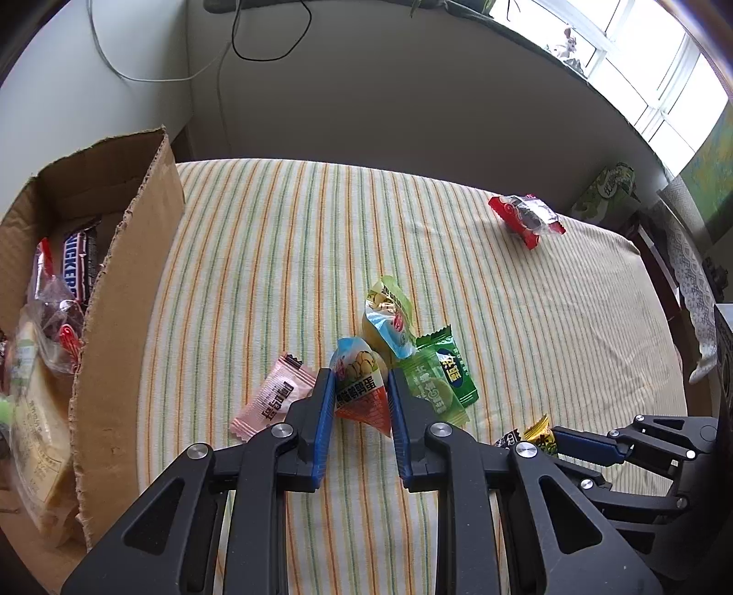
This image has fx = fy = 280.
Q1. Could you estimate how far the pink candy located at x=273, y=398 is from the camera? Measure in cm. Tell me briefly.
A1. 12.3 cm or so.

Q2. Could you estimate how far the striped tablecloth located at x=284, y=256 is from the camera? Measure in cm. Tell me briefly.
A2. 16.3 cm or so.

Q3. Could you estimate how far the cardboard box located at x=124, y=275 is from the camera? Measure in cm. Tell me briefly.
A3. 9.0 cm or so.

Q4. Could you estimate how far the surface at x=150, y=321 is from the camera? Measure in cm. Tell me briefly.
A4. 12.8 cm or so.

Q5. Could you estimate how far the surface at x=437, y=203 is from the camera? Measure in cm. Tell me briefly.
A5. 21.5 cm or so.

